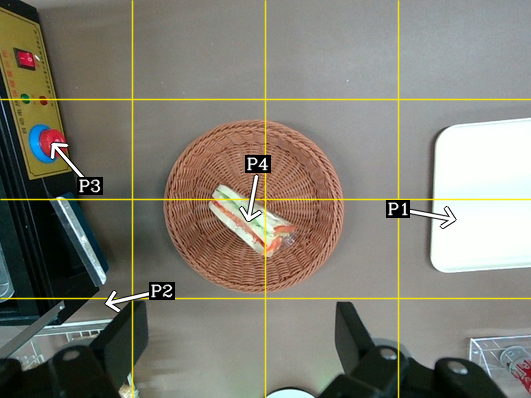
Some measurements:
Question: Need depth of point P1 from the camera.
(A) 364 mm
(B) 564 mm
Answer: B

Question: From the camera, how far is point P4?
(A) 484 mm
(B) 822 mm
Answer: A

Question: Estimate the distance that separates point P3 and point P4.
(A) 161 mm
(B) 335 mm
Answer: B

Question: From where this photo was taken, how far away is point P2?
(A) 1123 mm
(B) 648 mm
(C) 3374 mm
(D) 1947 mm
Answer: B

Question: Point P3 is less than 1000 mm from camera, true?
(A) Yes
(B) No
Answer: A

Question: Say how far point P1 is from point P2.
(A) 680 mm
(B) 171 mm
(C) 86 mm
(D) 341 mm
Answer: A

